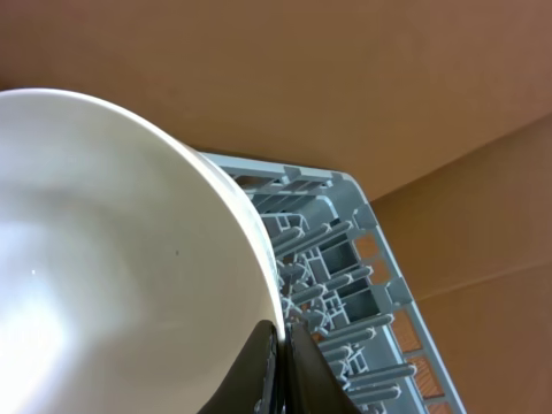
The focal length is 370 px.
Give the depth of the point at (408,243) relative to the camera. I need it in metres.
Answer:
roughly 0.660 m
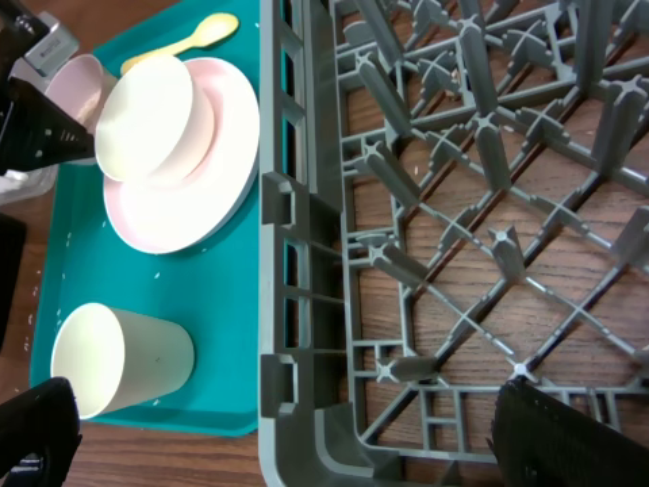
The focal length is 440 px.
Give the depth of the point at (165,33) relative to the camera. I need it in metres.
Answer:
roughly 0.466 m
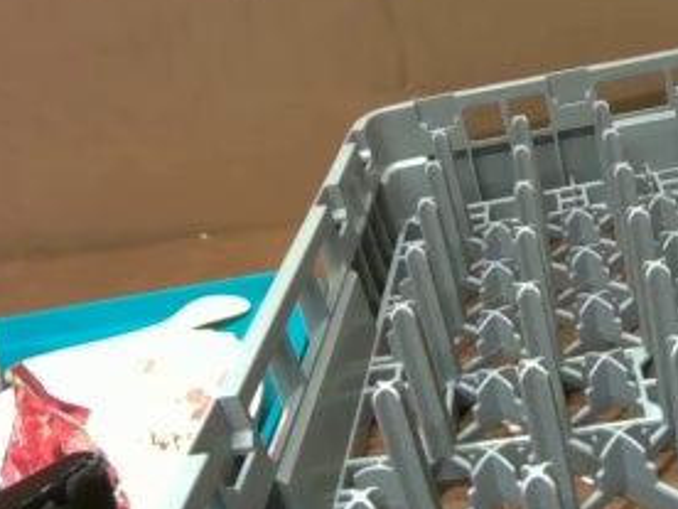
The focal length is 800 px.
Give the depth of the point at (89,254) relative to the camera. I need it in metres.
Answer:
roughly 0.779 m
